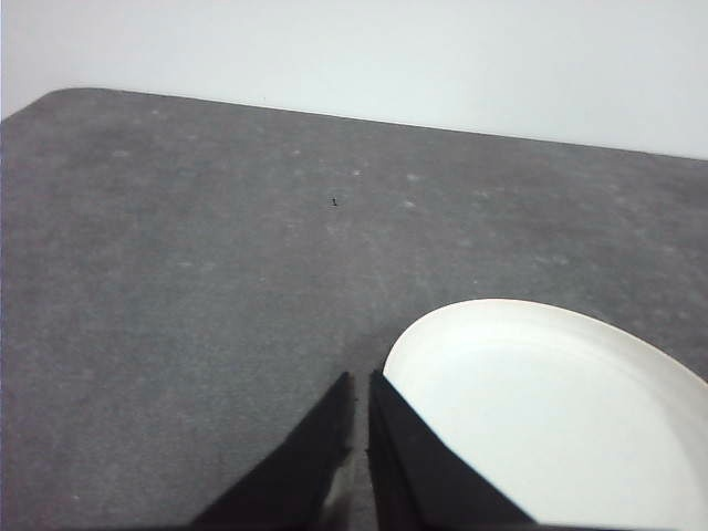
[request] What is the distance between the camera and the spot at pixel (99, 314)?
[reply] 30.6 cm
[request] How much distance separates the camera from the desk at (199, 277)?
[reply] 35.2 cm
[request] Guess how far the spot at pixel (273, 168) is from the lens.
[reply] 52.9 cm
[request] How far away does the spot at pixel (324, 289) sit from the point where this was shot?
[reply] 36.1 cm
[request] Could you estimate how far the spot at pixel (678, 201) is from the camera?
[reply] 62.7 cm
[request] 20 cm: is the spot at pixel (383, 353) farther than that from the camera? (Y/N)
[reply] Y
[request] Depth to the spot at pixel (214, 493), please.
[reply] 22.1 cm
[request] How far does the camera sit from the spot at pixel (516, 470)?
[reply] 25.4 cm
